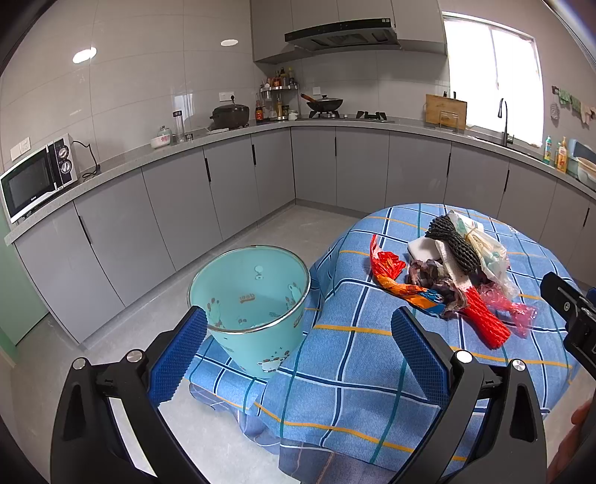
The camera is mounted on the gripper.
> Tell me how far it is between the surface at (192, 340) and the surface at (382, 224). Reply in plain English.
I'd say 47.5 centimetres.
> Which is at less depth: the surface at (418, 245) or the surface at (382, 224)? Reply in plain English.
The closer one is the surface at (418, 245).
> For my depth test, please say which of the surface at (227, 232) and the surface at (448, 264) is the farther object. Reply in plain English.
Looks like the surface at (227, 232).
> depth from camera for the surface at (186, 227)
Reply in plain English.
123.0 centimetres from the camera.
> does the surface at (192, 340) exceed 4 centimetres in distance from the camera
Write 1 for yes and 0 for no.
1
